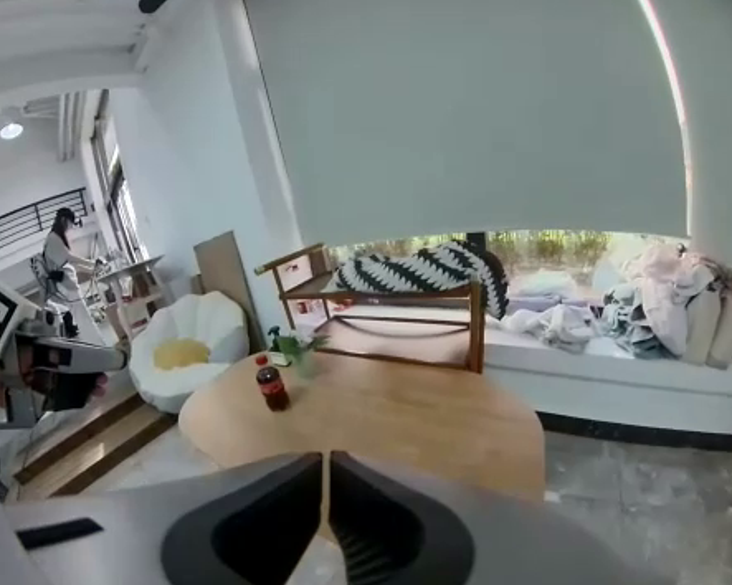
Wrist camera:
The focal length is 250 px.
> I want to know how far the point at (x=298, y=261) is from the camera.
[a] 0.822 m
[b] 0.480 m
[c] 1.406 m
[c]
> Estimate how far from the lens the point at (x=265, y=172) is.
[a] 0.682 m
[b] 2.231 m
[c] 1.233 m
[c]
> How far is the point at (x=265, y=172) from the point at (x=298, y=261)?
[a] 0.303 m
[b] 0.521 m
[b]
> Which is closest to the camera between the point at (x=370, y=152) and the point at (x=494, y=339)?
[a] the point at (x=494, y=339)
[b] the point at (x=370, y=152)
[a]
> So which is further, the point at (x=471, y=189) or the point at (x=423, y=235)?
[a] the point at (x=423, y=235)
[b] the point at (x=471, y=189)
[a]
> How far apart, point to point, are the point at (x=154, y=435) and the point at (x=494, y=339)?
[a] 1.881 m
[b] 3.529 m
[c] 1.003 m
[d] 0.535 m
[a]
